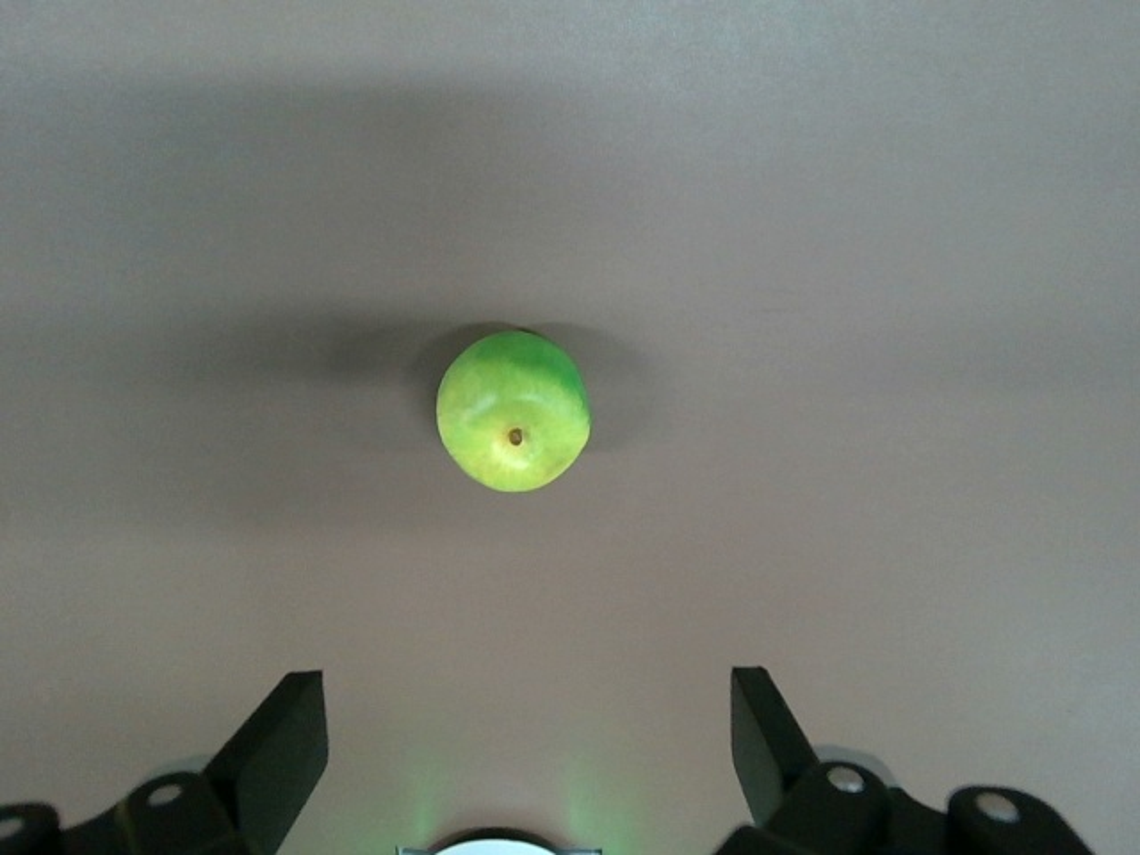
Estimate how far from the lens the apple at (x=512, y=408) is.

I'd say 33.6 centimeters.

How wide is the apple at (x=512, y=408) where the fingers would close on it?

I'd estimate 7.9 centimeters.

